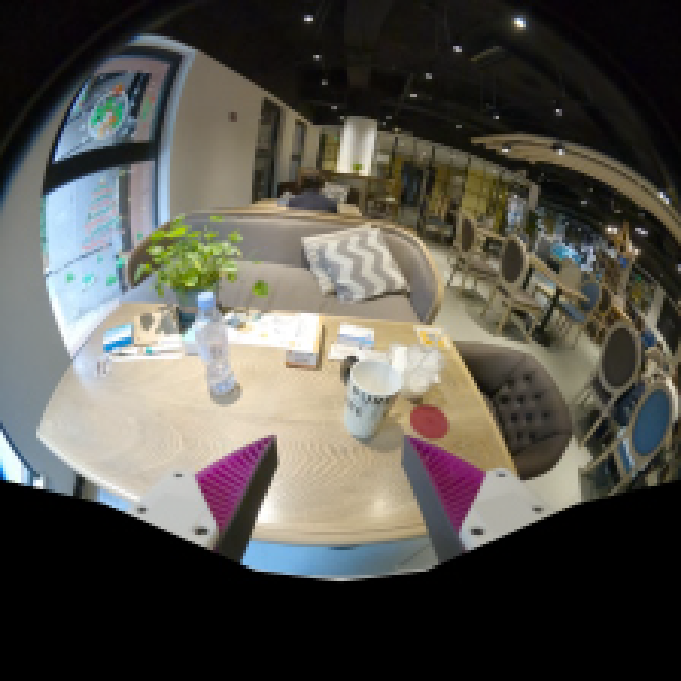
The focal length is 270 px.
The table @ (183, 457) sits 37 centimetres from the camera.
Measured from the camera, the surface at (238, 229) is 150 centimetres away.
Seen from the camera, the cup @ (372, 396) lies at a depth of 40 centimetres.
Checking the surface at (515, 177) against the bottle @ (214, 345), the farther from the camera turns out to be the surface at (515, 177).
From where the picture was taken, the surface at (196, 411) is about 46 centimetres away.
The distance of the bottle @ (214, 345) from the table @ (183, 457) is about 21 centimetres.
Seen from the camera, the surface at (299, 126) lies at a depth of 429 centimetres.
